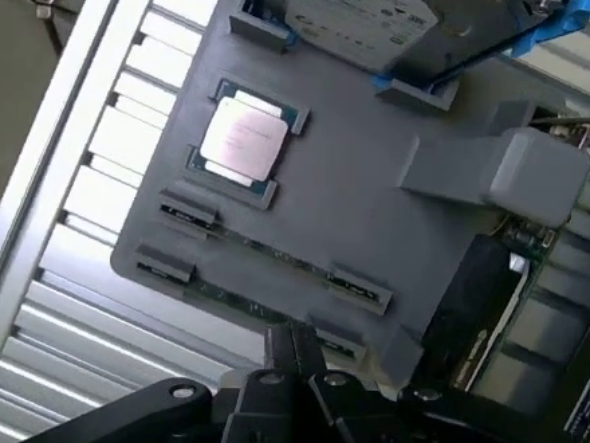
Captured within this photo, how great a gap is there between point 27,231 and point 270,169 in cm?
15.9

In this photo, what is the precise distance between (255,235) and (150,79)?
11.5cm

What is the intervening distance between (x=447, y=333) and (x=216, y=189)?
0.150m

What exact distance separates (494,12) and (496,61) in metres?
0.159

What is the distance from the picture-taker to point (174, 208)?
295 millimetres

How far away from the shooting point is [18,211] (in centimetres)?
31.4

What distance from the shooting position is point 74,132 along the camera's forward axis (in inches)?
12.33

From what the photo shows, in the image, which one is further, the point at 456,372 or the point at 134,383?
the point at 134,383

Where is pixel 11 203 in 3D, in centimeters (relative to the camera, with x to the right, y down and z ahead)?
(-17.6, -1.1, 31.2)

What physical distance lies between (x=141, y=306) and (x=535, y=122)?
25.0 centimetres

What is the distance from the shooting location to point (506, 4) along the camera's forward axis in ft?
0.575

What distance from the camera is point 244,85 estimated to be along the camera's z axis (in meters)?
0.297

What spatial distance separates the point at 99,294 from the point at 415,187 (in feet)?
0.669

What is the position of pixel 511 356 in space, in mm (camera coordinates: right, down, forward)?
(139, 87, 357)

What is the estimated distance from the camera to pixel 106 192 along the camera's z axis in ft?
1.045

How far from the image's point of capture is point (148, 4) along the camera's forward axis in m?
0.308

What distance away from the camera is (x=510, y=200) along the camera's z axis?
0.188 m

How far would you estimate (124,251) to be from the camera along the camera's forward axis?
31.7 centimetres

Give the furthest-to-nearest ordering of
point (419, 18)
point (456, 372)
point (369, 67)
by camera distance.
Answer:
point (369, 67), point (456, 372), point (419, 18)

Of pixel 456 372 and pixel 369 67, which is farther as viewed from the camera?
pixel 369 67

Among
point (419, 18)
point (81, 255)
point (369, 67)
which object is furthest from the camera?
point (81, 255)

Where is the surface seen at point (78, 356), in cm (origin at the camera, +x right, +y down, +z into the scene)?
(-13.9, 8.7, 33.1)

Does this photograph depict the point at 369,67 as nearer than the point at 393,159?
Yes
